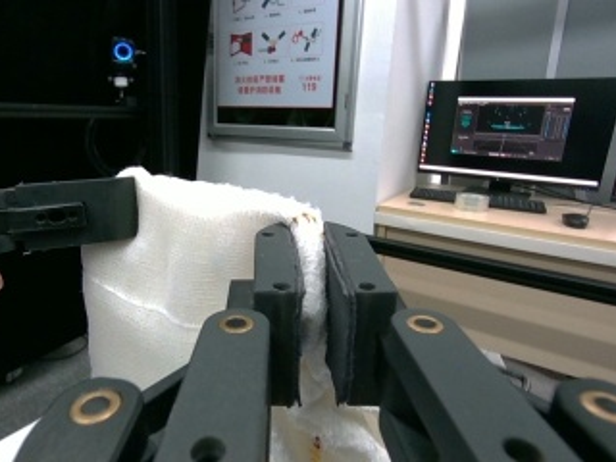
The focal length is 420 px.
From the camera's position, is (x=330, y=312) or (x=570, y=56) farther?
(x=570, y=56)

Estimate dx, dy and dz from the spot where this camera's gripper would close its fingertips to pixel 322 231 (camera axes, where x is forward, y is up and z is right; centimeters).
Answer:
(0.2, 0.8, 0.5)

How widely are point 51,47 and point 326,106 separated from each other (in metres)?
0.86

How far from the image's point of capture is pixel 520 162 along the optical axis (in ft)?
4.94

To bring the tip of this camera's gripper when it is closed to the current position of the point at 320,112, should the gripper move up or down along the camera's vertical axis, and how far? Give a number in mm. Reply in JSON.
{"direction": "up", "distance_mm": 406}

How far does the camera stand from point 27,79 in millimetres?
1137

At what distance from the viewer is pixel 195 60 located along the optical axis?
1.40m

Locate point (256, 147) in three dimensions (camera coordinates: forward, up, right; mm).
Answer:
(1572, 317, -196)

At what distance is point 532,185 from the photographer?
5.373ft

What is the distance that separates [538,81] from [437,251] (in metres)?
0.81

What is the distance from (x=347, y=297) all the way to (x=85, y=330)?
1.90 meters

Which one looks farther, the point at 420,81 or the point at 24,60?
the point at 420,81

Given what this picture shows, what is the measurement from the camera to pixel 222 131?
1.62 m

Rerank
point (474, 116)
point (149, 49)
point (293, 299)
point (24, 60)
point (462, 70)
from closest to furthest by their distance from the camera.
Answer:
point (293, 299) < point (24, 60) < point (149, 49) < point (474, 116) < point (462, 70)

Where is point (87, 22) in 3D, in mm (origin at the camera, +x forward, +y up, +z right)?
(1255, 662, -697)

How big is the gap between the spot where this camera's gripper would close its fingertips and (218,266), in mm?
29

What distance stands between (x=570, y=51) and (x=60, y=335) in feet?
7.16

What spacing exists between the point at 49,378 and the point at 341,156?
4.517 ft

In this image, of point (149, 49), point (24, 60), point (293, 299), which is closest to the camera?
point (293, 299)

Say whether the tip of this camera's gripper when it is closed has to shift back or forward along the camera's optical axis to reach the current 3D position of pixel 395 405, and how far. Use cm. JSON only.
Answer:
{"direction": "back", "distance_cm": 3.7}

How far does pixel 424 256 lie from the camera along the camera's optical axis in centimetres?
103.5

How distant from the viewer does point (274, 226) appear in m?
0.11

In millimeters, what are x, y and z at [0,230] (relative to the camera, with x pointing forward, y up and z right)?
(120, 0, -95)

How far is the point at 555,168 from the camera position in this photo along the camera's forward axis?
1449mm

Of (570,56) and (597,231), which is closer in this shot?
(597,231)

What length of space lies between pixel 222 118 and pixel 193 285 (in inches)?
63.05

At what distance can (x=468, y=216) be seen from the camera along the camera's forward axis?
4.244 ft
